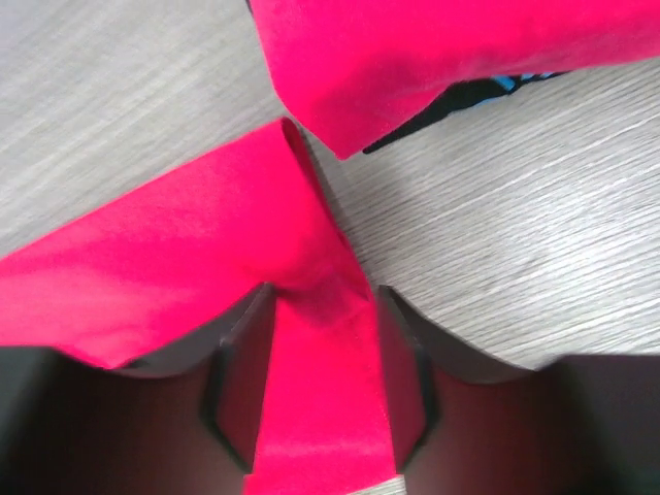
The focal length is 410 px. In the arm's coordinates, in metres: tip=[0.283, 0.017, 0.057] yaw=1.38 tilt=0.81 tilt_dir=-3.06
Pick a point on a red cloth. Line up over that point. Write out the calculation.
Red cloth: at (356, 66)
Going straight down, the gripper lands at: (343, 280)
Offset right in the picture: about 0.021 m
Offset up in the picture: about 0.065 m
Picture right, in the arm's axes = (cos(yaw), sin(yaw)) = (cos(1.38), sin(1.38)) = (0.190, 0.982)
Picture up, in the arm's axes = (-sin(yaw), cos(yaw)) = (-0.982, 0.190)
Move = offset right * picture right + offset up * picture up = 0.021 * (0.190, 0.982) + 0.065 * (-0.982, 0.190) = (-0.060, 0.033) m
Goal = tip + move = (0.283, 0.017) + (-0.060, 0.033) = (0.223, 0.050) m
Length of the move = sqrt((-0.060)^2 + 0.033^2) = 0.068 m
Already lined up (within 0.02 m)? 0.068 >= 0.02, so no
